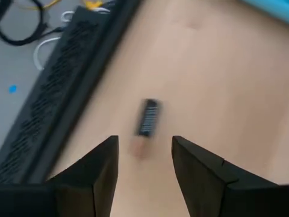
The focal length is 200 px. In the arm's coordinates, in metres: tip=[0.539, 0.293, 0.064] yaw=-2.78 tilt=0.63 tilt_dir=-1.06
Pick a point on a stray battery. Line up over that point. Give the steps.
Stray battery: pixel (148, 117)
Going straight down, the gripper lands at: (150, 150)
Error right in the picture ≈ -0.001 m
Error up in the picture ≈ 0.024 m
Picture right, in the arm's axes = (cos(yaw), sin(yaw)) = (cos(-2.78), sin(-2.78)) = (-0.935, -0.354)
Picture up, in the arm's axes = (-sin(yaw), cos(yaw)) = (0.354, -0.935)
Move = error right × picture right + error up × picture up = -0.001 × (-0.935, -0.354) + 0.024 × (0.354, -0.935) = (0.009, -0.022) m
Target = tip + move = (0.539, 0.293) + (0.009, -0.022) = (0.548, 0.271) m
Length of the move = √(0.009² + (-0.022)²) = 0.024 m
Lined up before the move (within 0.02 m)? 0.024 ≥ 0.02, so no
